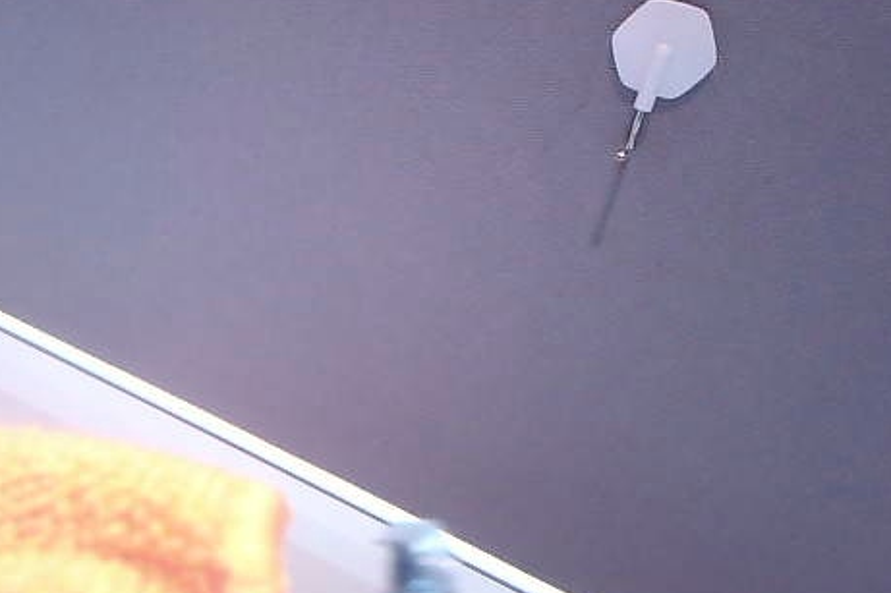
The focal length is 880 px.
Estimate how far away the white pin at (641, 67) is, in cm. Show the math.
True size: about 2.7 cm
Edge pixels: (611, 40), (674, 97)
Size in pixels = sqrt((674 - 611)^2 + (97 - 40)^2) = 85 px
Distance = focal length * true size / size in pixels = 880 * 2.7 / 85 = 28.0 cm
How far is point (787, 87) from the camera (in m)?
0.266
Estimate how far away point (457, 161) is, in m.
0.313
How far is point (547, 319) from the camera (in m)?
0.325
